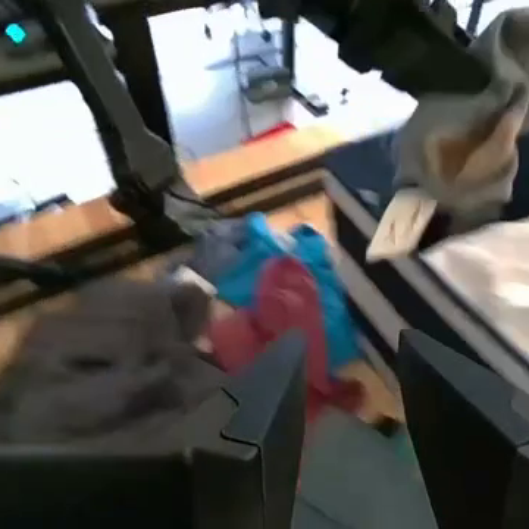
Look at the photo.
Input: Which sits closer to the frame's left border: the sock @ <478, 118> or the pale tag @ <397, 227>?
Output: the pale tag
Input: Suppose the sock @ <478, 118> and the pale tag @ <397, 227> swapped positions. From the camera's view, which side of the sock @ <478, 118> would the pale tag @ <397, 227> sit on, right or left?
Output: right
